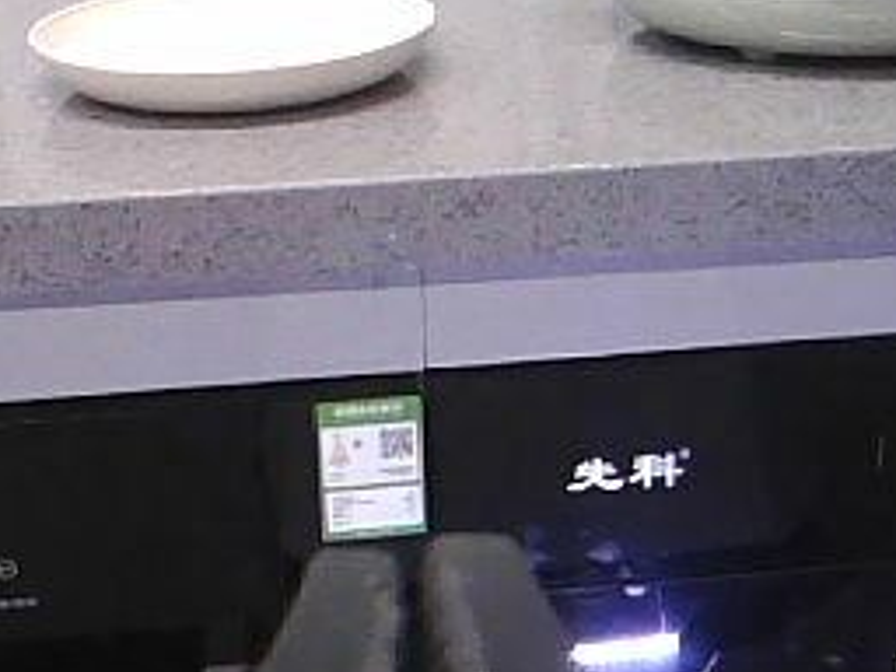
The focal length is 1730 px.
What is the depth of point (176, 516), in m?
0.712
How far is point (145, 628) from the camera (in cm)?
72.7
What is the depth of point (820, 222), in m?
0.683
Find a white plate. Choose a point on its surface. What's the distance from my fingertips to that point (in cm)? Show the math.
Where the fingertips would meet: at (408, 658), depth: about 12.0 cm
White plate: at (201, 68), depth: about 74.0 cm
Forward = object depth - fingertip depth = 74.0 - 12.0 = 62.0 cm
Right of the fingertips: about -8.7 cm
Down from the fingertips: about -9.7 cm
Total distance = sqrt(forward^2 + right^2 + down^2) = sqrt(62.0^2 + (-8.7)^2 + (-9.7)^2) = 63.4 cm
